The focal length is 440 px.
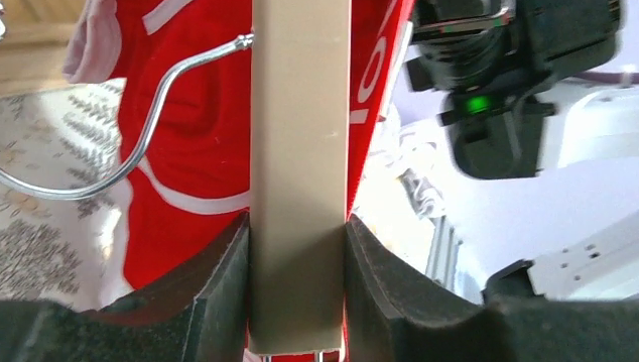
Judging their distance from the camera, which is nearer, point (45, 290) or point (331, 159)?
point (331, 159)

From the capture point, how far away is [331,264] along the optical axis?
12.7cm

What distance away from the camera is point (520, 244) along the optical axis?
790mm

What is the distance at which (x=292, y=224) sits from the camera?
0.125m

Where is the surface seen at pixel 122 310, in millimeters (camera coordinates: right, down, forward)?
(-32, 21, 69)

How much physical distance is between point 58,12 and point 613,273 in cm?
49.7

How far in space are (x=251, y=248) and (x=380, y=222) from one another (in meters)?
0.480

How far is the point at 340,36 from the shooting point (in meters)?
0.123

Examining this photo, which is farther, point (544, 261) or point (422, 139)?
point (422, 139)

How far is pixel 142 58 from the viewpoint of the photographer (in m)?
0.197

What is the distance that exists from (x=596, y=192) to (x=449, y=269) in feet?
0.895

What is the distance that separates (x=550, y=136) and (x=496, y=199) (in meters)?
0.485

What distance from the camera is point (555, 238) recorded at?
766 millimetres

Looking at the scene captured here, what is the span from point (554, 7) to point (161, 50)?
0.770 feet

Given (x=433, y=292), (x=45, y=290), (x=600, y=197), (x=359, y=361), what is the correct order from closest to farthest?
(x=433, y=292), (x=359, y=361), (x=45, y=290), (x=600, y=197)

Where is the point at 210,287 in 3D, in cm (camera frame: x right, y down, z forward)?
(-2.1, 2.1, 8.4)

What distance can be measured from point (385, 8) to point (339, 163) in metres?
0.061

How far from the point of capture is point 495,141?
312 millimetres

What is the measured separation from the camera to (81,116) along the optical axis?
286 mm

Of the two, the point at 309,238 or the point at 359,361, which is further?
the point at 309,238

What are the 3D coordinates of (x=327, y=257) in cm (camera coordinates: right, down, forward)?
(0.2, 2.2, 12.7)

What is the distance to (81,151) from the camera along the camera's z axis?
275 millimetres

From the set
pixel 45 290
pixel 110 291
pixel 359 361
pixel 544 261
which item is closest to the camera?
pixel 359 361
